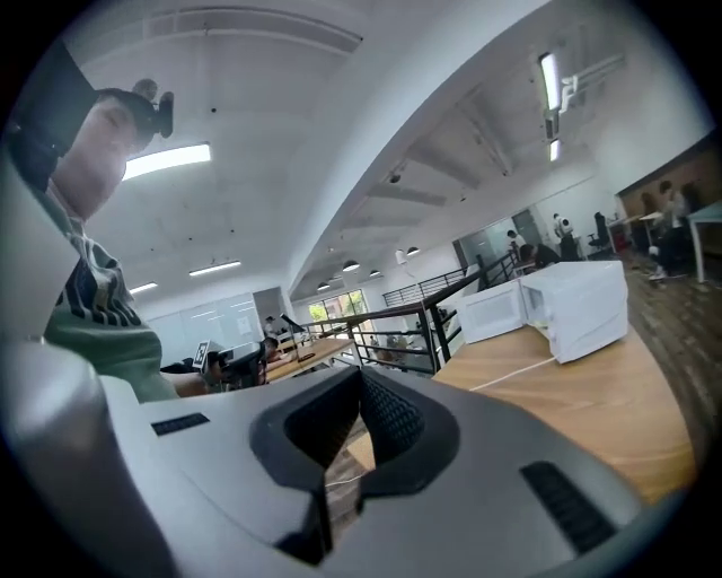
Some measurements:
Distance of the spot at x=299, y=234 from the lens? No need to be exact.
3.1 meters
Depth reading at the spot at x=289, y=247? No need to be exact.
4.0 meters
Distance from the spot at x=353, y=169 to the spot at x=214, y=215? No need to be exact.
3.4 meters
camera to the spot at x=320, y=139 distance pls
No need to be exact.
1.7 meters
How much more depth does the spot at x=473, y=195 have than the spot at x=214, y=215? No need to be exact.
2.2 meters
